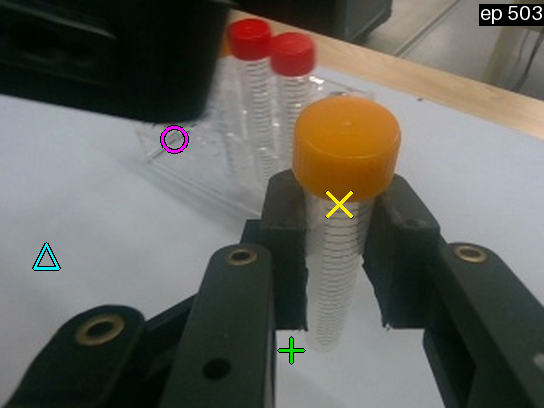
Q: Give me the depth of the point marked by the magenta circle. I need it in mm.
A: Approximately 282 mm.
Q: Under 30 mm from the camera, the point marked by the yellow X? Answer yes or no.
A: No.
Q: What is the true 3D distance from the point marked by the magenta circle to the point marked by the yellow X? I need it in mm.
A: Around 228 mm.
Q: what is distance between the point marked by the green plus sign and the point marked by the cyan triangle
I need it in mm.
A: Roughly 171 mm.
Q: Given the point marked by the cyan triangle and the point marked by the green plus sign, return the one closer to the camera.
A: It's the point marked by the green plus sign.
